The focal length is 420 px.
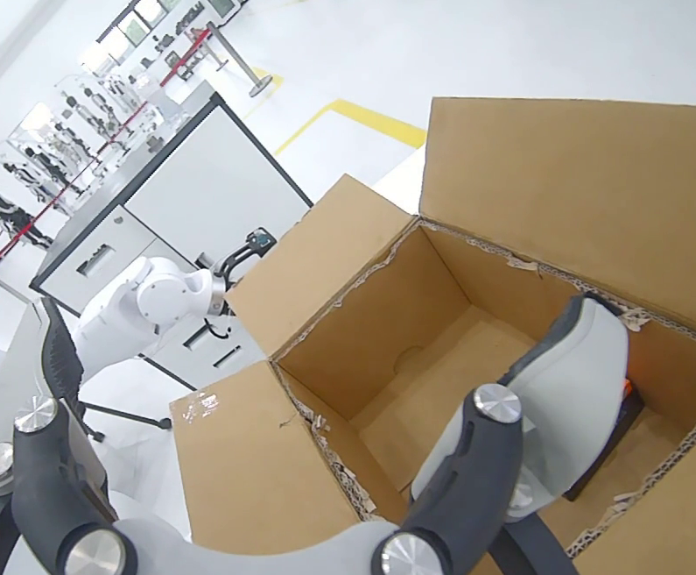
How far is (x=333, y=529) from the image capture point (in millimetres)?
312

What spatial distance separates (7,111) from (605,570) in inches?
245.15

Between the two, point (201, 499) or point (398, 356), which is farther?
point (398, 356)

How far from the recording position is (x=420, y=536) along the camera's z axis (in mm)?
69

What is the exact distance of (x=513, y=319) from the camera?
51.5 centimetres

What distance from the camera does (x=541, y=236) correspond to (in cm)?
37.4

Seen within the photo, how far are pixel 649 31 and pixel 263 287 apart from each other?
5.865 feet

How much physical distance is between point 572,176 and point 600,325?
0.903ft

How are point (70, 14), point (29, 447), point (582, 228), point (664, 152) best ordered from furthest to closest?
point (70, 14), point (582, 228), point (664, 152), point (29, 447)

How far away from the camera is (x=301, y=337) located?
47.5 centimetres

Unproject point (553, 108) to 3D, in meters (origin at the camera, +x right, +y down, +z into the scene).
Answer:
(0.144, -0.124, 0.323)

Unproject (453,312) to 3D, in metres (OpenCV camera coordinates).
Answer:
(0.127, 0.037, 0.573)

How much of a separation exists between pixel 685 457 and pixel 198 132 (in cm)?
93.7

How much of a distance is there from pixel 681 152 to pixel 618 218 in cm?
5.6

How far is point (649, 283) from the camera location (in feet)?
1.015

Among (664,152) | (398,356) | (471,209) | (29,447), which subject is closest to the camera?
(29,447)

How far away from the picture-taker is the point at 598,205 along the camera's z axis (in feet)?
1.056

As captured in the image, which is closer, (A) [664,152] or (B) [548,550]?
(B) [548,550]

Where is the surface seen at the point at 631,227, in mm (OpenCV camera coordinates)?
(179, -37, 307)

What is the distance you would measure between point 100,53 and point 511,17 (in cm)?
462.8

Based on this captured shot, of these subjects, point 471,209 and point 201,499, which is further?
point 471,209

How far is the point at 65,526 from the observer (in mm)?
62

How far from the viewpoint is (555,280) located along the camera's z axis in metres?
0.378
